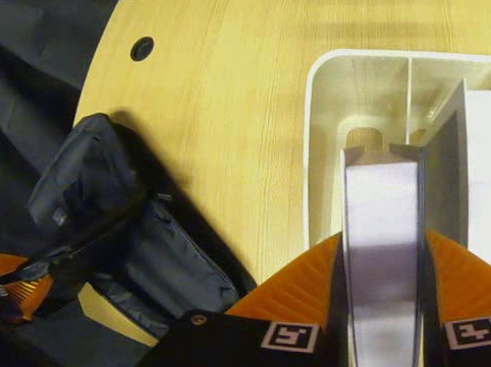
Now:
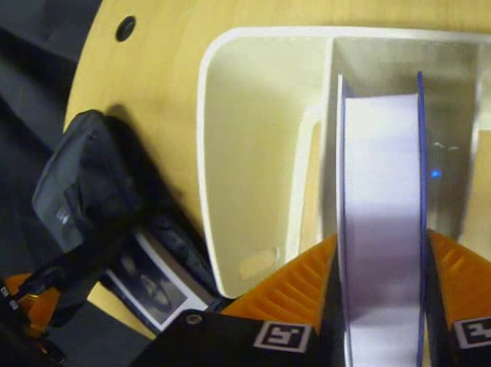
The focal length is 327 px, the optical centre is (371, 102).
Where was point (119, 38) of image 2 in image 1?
[135, 54]
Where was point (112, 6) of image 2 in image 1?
[121, 25]
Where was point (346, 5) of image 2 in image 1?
[364, 34]
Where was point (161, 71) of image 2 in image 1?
[185, 86]
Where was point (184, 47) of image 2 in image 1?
[212, 65]
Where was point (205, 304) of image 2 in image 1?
hidden
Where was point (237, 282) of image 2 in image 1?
hidden
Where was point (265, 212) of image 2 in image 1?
[320, 201]
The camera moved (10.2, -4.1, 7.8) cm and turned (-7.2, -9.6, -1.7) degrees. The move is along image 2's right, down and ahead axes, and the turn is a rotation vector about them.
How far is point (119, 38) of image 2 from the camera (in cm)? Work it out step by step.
In image 1: (135, 54)
Lens distortion: too large to triangulate
Estimated depth ≈ 44.2 cm
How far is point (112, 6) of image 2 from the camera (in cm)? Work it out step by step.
In image 1: (121, 25)
Lens distortion: too large to triangulate
Estimated depth ≈ 46.4 cm
